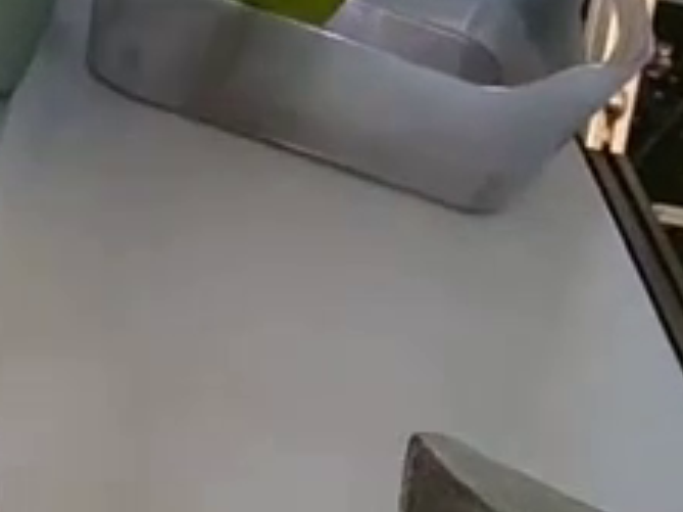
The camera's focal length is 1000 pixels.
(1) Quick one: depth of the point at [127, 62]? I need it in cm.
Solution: It's about 36.3 centimeters away.
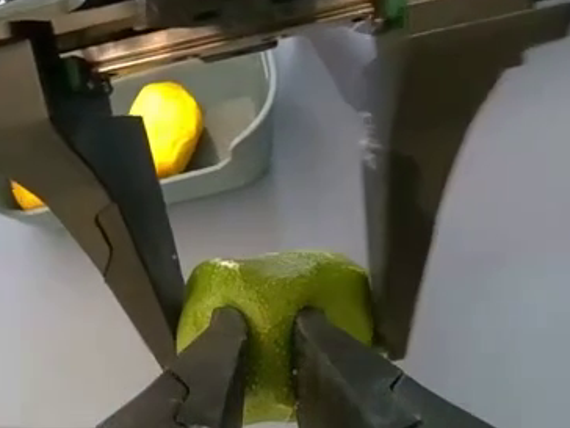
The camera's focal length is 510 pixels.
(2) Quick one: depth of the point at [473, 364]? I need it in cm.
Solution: It's about 27.4 centimeters away.
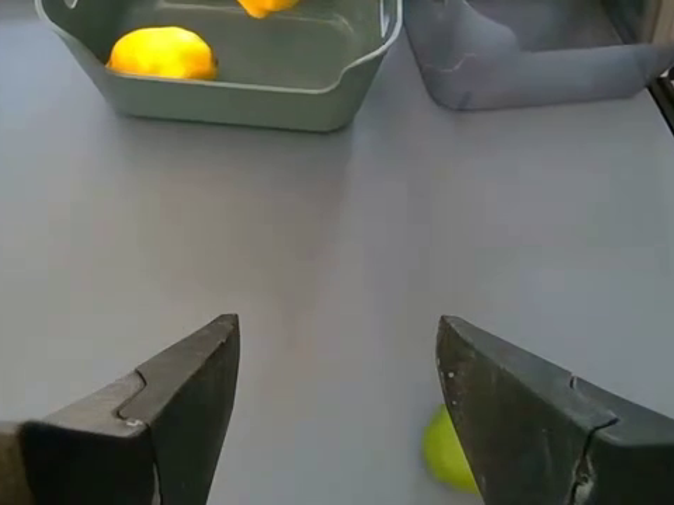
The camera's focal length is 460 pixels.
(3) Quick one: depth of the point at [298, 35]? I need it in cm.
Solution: It's about 34.6 centimeters away.
